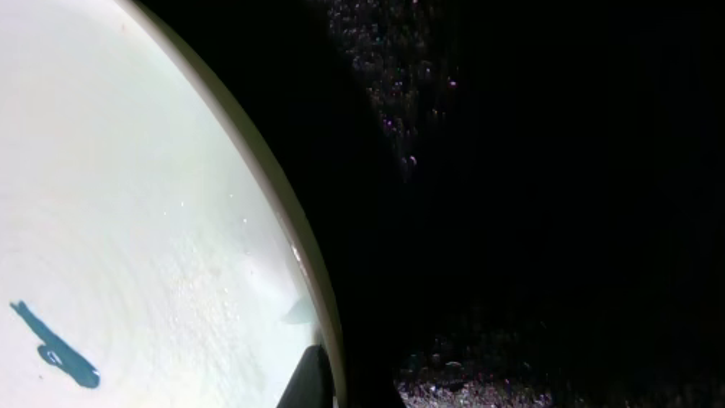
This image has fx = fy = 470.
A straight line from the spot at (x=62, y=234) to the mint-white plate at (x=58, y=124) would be 2.8 centimetres long.
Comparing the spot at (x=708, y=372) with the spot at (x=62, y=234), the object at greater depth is the spot at (x=62, y=234).
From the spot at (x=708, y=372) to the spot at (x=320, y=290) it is 6.8 centimetres.
